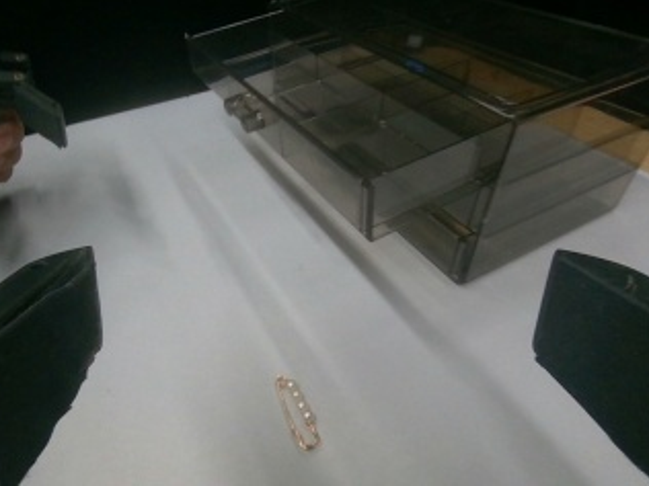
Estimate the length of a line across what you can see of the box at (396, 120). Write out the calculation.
Real size: about 29.0 cm
Edges: (196, 70), (628, 179)
Size in the image = sqrt((628 - 196)^2 + (179 - 70)^2) = 446 px
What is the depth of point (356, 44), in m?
0.271
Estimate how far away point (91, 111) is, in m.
0.483
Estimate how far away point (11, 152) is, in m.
0.302
